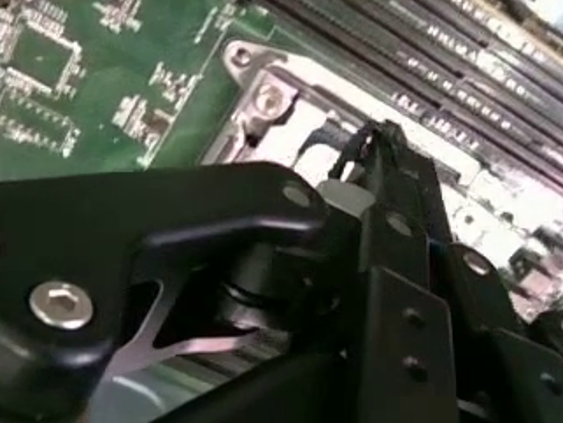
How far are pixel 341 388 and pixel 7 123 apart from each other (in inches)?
6.19

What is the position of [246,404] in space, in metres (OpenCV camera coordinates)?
(-0.004, 0.022, 0.079)

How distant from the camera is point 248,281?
0.364ft

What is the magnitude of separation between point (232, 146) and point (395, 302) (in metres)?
0.113

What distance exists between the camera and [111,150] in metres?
0.210

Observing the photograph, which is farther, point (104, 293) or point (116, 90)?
point (116, 90)

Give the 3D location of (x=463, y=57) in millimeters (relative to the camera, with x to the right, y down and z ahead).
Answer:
(50, -42, 187)

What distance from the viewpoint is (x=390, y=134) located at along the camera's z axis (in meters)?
0.159

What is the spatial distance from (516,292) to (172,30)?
136 millimetres

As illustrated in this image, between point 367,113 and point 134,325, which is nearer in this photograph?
point 134,325

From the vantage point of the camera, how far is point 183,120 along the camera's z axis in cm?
20.4

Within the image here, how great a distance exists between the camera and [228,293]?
0.366 feet

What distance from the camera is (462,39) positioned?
0.184m

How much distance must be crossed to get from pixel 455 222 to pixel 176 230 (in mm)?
133

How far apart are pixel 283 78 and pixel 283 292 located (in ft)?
0.305

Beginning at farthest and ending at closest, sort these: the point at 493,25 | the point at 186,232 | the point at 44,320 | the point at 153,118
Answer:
the point at 153,118
the point at 493,25
the point at 186,232
the point at 44,320

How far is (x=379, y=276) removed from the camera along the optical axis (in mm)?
99

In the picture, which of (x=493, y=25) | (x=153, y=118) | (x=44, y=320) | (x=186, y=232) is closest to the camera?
(x=44, y=320)

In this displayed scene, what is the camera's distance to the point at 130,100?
20.2 cm

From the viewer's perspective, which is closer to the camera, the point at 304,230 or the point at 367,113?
the point at 304,230

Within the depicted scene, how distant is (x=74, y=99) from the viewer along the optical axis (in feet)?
0.665

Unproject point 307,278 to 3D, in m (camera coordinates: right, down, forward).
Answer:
(0.004, 0.011, 0.113)

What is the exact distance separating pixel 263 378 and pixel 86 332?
0.022 m
